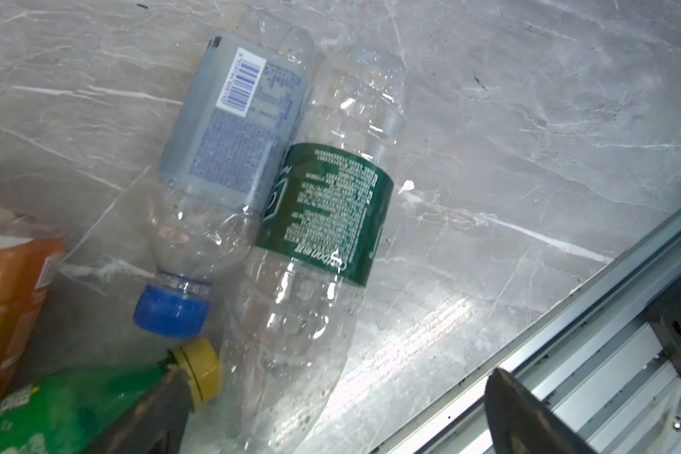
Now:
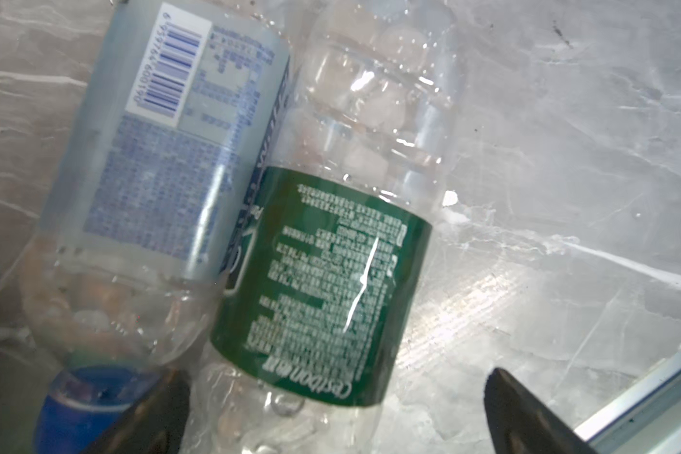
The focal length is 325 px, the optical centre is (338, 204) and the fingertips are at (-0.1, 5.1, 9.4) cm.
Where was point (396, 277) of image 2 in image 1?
[372, 205]
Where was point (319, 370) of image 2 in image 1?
[328, 251]
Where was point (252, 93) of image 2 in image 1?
[288, 101]
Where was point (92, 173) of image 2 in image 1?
[195, 140]
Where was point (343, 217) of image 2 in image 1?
[341, 166]
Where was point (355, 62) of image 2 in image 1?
[346, 84]
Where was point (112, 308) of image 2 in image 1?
[203, 222]
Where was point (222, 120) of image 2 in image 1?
[271, 114]
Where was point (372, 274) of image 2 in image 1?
[358, 199]
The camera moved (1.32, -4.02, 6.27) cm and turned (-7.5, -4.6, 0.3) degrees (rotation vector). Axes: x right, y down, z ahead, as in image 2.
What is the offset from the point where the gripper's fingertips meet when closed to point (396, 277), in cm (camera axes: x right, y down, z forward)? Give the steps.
In image 1: (372, 205)
Lens distortion: small
Corrected for the turn = (372, 205) rotated by (7.5, 4.6, -0.3) degrees = (399, 162)
Shift in y = 162 − 277 = -115 px
Pixels from centre = 162 − 204 = -42 px
Depth = (focal length × move down − pixels from centre × move ahead) ÷ shift = (325 × (-4.02) − (-42) × 6.27) ÷ (-115) = (-1306.5 − (-263.34)) ÷ (-115) = -1043.16 ÷ (-115) = 9.1 cm
Right of the camera ≈ 1.6 cm
Down from the camera ≈ 1.9 cm
From the fingertips = (right, down, depth) − fingertips = (1.6, 1.9, 9.1) − (-0.1, 5.1, 9.4) = (1.7, -3.2, -0.3) cm
Would the fingertips close on that exact spot? no
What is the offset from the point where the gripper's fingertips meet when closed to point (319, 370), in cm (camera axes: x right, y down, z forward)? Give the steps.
In image 1: (328, 251)
Lens distortion: small
Corrected for the turn = (328, 251) rotated by (7.5, 4.6, -0.3) degrees = (354, 208)
Shift in y = 208 − 370 = -162 px
Pixels from centre = 208 − 204 = 4 px
Depth = (focal length × move down − pixels from centre × move ahead) ÷ shift = (325 × (-4.02) − 4 × 6.27) ÷ (-162) = (-1306.5 − 25.08) ÷ (-162) = -1331.58 ÷ (-162) = 8.2 cm
Right of the camera ≈ -0.5 cm
Down from the camera ≈ 4.0 cm
From the fingertips = (right, down, depth) − fingertips = (-0.5, 4.0, 8.2) − (-0.1, 5.1, 9.4) = (-0.4, -1.1, -1.2) cm
Would the fingertips close on that exact spot? maybe
